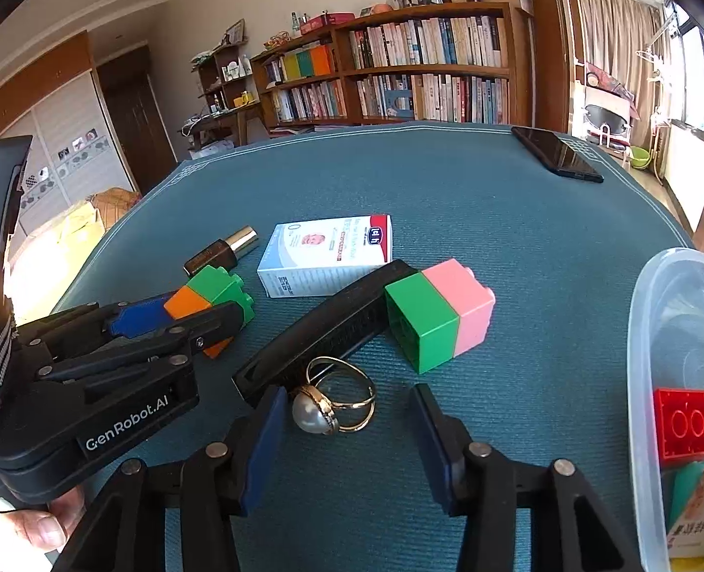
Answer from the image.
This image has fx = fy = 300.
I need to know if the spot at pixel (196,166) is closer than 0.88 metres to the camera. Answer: Yes.
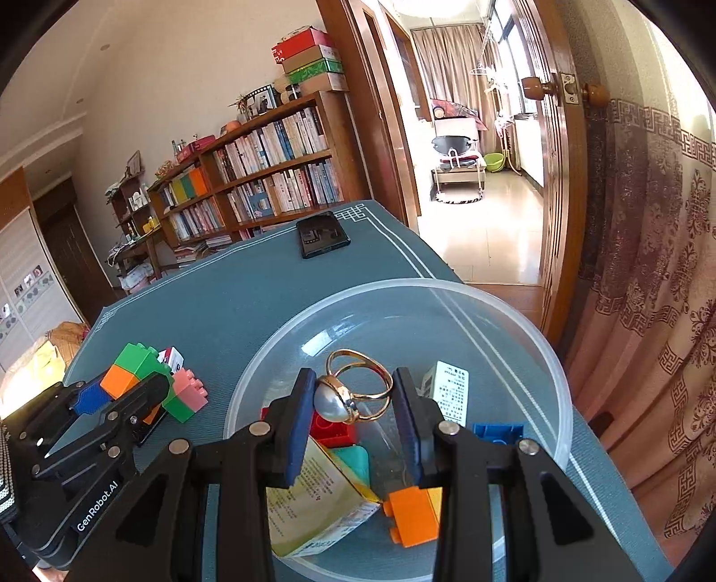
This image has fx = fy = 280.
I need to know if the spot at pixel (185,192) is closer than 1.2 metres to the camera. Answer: No.
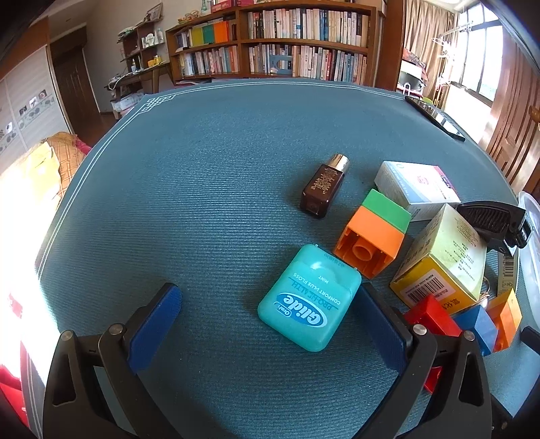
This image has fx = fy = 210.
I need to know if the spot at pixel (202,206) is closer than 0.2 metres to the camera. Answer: Yes.
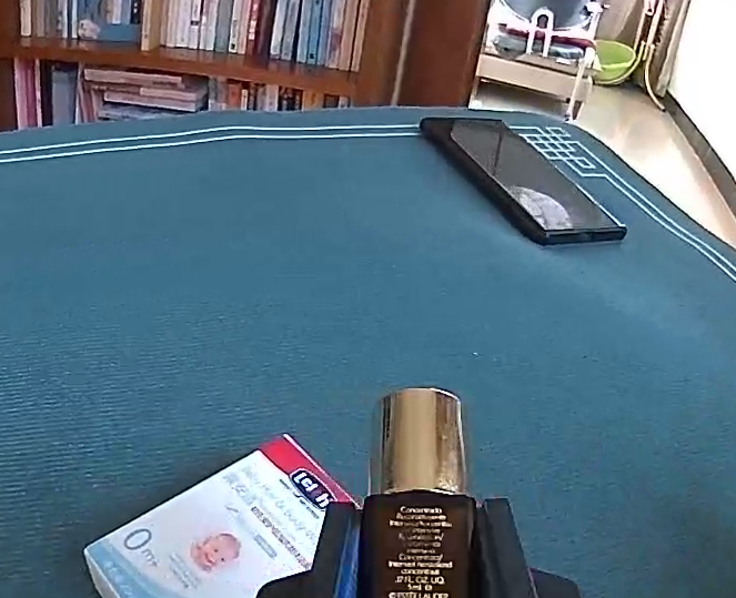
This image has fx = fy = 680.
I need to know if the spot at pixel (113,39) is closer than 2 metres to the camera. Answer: Yes.
